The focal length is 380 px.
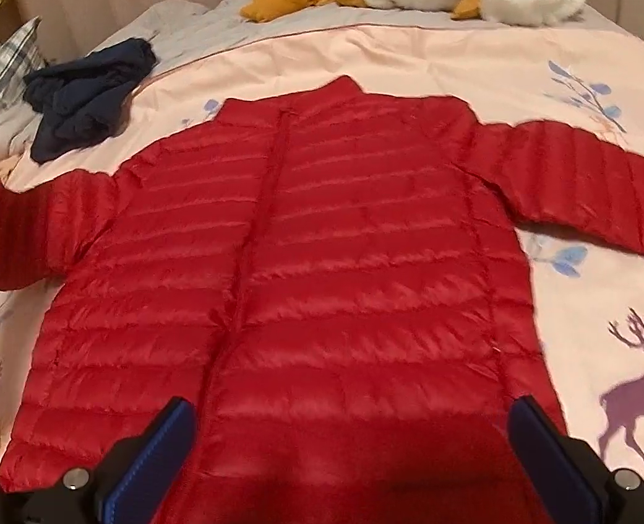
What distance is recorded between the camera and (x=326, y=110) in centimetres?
42.0

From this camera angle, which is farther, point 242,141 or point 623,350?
point 242,141

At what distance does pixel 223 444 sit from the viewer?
0.18 m

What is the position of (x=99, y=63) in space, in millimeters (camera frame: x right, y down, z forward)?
(-435, -389, 572)

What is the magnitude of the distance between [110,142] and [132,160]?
234 millimetres

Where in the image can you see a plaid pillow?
(11,58)

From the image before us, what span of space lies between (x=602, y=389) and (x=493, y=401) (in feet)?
0.27

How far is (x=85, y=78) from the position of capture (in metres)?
0.58

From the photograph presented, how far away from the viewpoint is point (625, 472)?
5.4 cm

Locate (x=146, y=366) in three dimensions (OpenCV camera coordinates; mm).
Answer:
(-118, 67, 228)

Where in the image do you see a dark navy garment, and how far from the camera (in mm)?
(85, 95), 570 mm

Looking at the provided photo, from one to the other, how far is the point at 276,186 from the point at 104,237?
0.20 metres

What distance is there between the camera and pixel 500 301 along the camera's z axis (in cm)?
21.5

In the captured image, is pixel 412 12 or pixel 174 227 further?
pixel 412 12

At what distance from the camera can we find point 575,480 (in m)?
0.06

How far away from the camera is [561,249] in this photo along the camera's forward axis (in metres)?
0.26

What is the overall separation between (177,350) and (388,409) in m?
0.14

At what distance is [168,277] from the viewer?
0.943ft
